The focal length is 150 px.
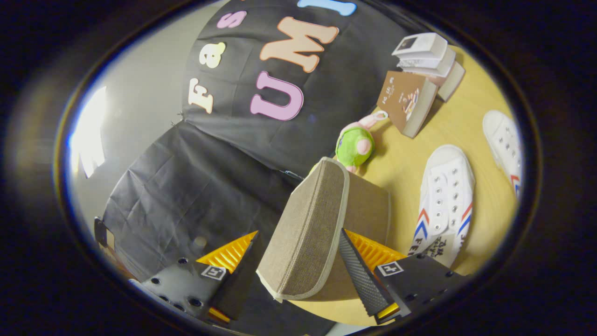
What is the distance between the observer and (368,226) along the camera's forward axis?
9.11 inches

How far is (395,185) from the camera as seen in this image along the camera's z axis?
0.980 ft

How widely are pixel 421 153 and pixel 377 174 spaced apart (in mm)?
155

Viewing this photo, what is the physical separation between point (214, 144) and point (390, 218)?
120.9cm

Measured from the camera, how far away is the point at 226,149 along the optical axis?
1048mm

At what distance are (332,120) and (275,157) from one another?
49.9cm

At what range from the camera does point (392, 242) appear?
225mm

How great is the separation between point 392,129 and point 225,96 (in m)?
1.03

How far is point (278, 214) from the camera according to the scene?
33.77 inches

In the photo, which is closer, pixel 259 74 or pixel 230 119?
pixel 259 74

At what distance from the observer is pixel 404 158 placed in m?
0.30

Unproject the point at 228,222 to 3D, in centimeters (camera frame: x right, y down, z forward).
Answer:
(-41.4, 31.0, 74.3)

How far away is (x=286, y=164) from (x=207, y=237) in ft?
2.53

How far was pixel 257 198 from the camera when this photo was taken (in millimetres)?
891

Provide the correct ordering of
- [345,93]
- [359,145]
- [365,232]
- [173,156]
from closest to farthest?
1. [365,232]
2. [359,145]
3. [345,93]
4. [173,156]

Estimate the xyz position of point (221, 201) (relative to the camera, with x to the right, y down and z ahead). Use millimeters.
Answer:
(-480, 186, 801)

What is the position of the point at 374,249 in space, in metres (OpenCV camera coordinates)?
(0.056, 0.068, 0.097)

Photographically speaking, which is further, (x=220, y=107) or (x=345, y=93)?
(x=220, y=107)

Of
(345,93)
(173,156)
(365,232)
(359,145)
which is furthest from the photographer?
(173,156)

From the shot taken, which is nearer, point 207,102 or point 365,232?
point 365,232

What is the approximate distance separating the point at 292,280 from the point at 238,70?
1073 mm

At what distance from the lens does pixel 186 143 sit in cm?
95.3

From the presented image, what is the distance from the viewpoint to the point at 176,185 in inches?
29.50
